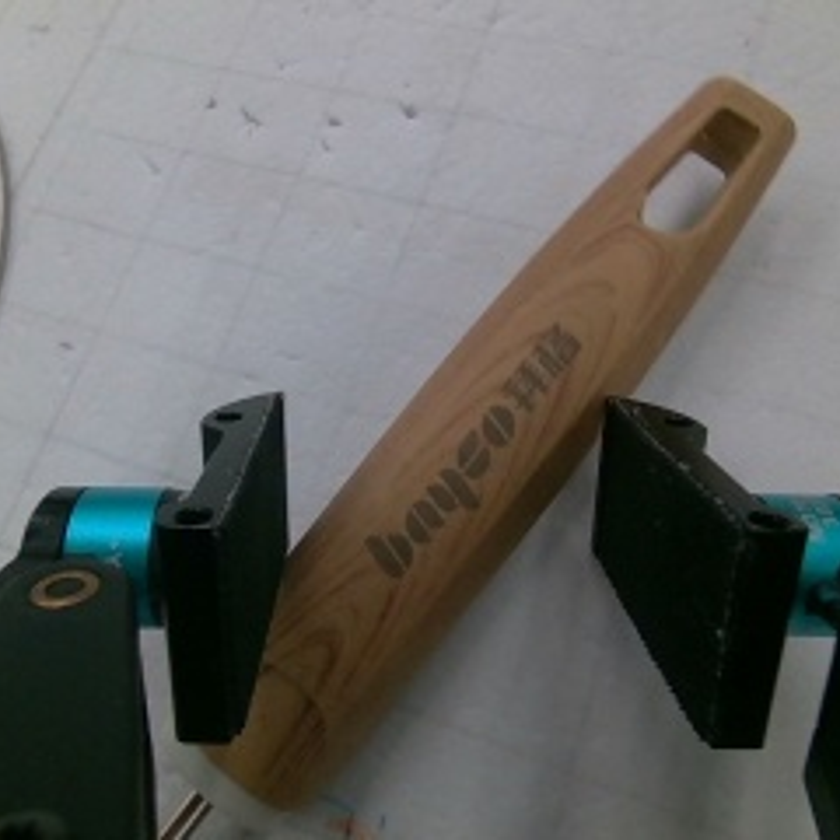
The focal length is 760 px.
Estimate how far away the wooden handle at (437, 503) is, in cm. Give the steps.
True span ≈ 12.3 cm
Edge pixels: (228, 772), (756, 96)
Span in pixels = √((756 - 228)² + (772 - 96)²) = 858 px
Depth = focal length · true span / span in pixels = 760 · 12.3 / 858 = 10.9 cm
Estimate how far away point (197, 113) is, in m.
0.150
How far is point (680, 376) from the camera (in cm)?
11.9
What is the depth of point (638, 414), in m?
0.088
